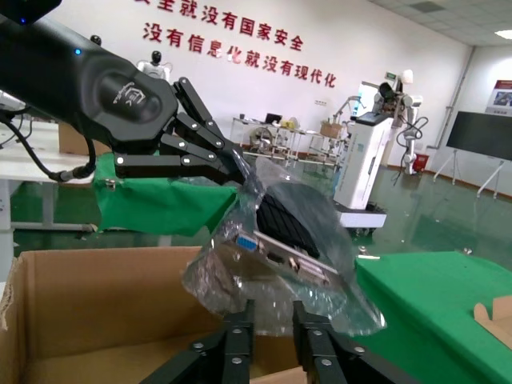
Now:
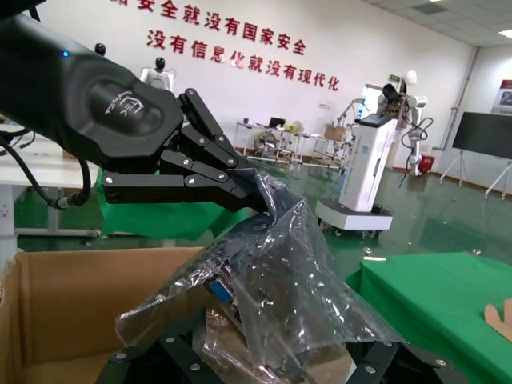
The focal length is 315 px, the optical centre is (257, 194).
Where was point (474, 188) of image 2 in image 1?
[467, 187]
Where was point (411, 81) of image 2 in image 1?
[407, 80]
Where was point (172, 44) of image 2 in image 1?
[168, 37]
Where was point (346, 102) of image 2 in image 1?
[342, 99]
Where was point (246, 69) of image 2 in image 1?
[243, 64]
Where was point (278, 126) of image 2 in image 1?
[274, 122]
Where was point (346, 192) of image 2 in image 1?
[341, 189]
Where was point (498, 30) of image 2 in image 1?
[494, 30]
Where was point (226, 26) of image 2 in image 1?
[224, 20]
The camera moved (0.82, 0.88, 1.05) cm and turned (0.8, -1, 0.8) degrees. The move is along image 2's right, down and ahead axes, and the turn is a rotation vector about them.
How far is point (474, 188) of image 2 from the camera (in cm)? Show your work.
In image 1: (467, 187)
Lens distortion: small
With the camera's turn undone = (467, 187) rotated by (-0.8, 1, -0.8) degrees = (475, 188)
Shift in x = 475 - 474 = 1 px, too small to triangulate
Depth: about 602.0 cm
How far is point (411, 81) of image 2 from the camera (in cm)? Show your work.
In image 1: (407, 80)
Lens distortion: small
With the camera's turn undone = (407, 80) rotated by (-0.8, 1, -0.8) degrees = (411, 82)
Shift in y = 82 - 81 = 1 px, too small to triangulate
Depth: about 283.3 cm
